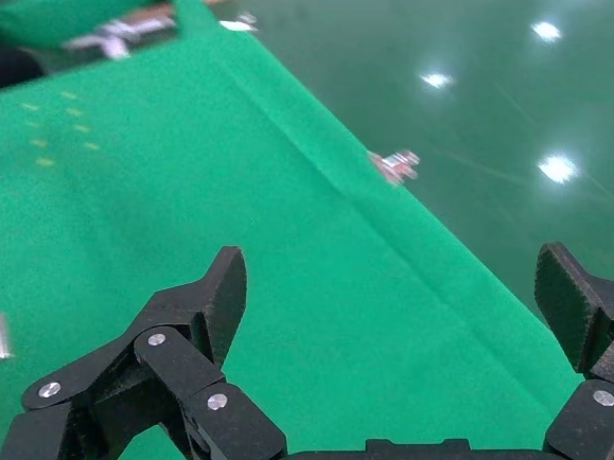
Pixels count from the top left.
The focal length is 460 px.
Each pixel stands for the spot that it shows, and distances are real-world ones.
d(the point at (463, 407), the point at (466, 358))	5 cm
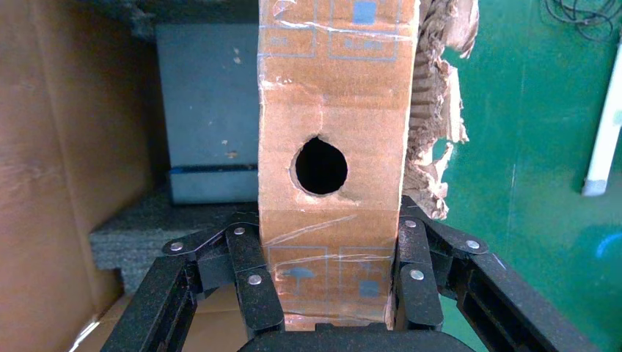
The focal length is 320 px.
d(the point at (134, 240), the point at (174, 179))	9 cm
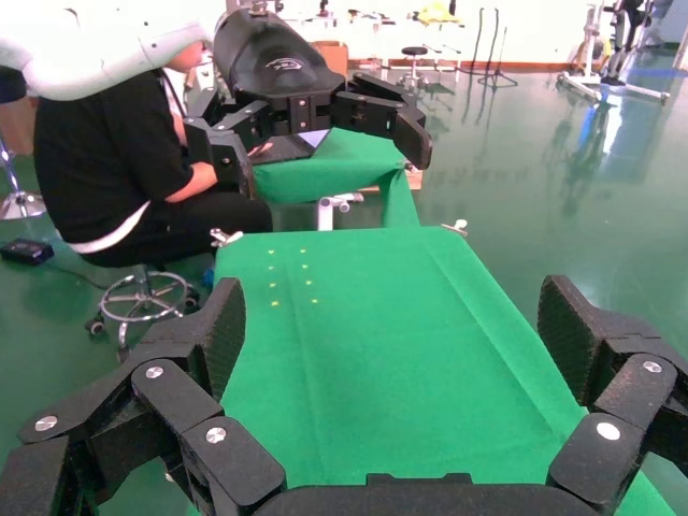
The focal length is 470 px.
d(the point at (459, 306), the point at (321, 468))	41 cm
